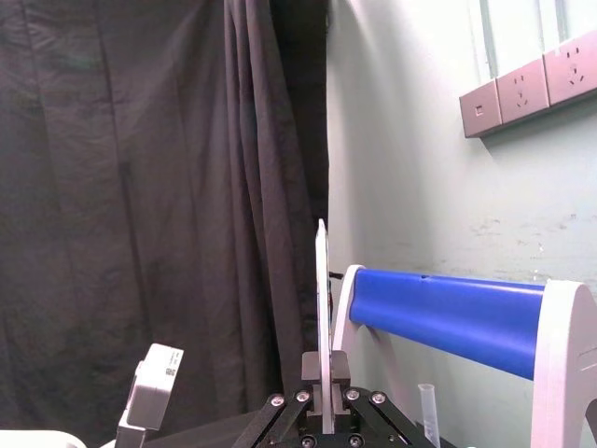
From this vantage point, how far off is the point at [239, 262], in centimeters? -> 99.0 centimeters
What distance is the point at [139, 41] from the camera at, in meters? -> 1.104 meters
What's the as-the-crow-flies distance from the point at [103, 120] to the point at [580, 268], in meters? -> 1.209 meters
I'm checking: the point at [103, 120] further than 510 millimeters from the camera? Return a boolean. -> true
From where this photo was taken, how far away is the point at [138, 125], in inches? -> 42.9 inches
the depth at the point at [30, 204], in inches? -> 40.4 inches
